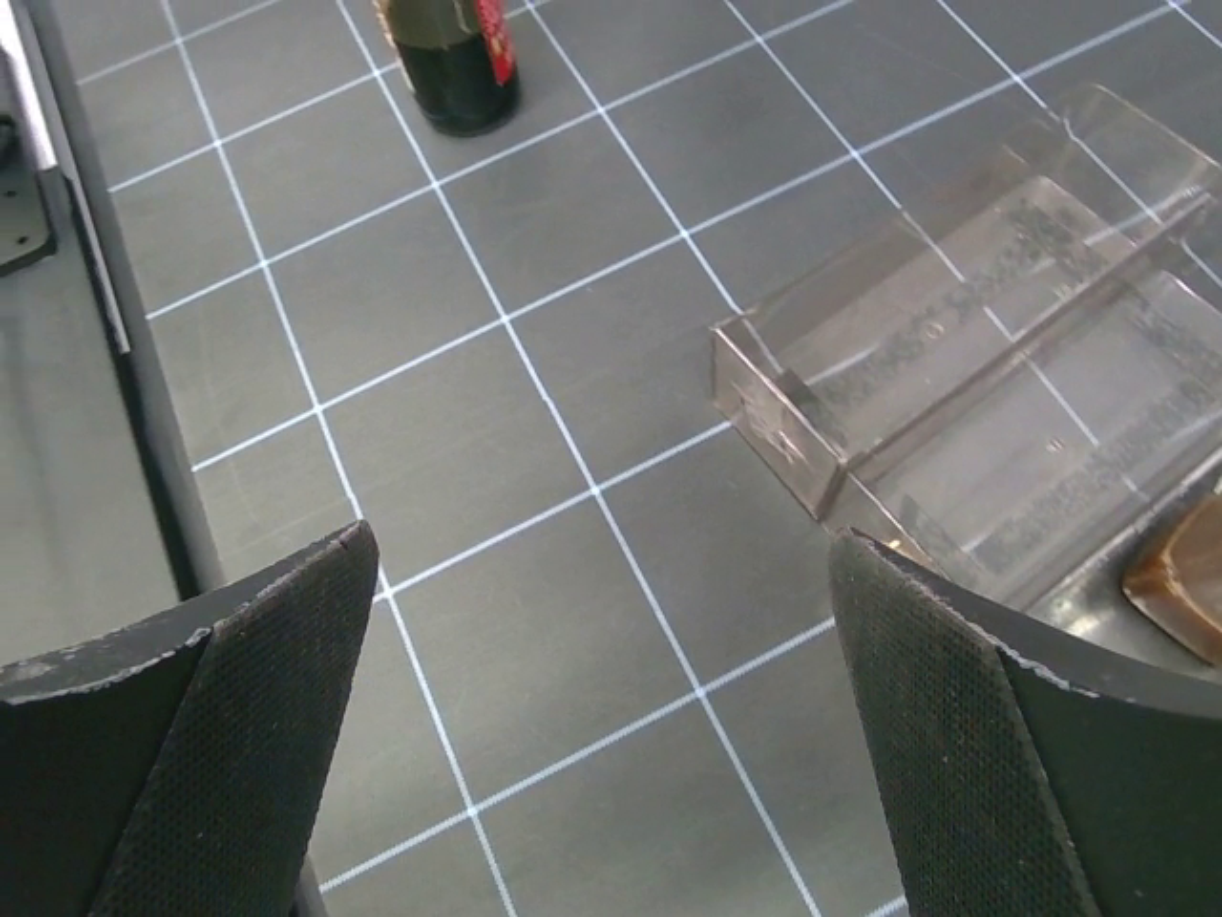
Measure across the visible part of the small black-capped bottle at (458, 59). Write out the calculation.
Real size ≈ 6.1 cm
Endpoints: (405, 72), (513, 46)
Size in the image = sqrt((513 - 405)^2 + (72 - 46)^2) = 111 px
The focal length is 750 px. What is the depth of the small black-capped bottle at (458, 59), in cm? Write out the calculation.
Depth = focal length * real size / size in the image = 750 * 6.1 / 111 = 41.2 cm
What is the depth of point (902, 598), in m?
0.114
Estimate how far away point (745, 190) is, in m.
0.415
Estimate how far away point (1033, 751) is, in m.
0.078
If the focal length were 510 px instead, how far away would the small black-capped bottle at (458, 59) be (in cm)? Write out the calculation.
Depth = focal length * real size / size in the image = 510 * 6.1 / 111 = 28.0 cm
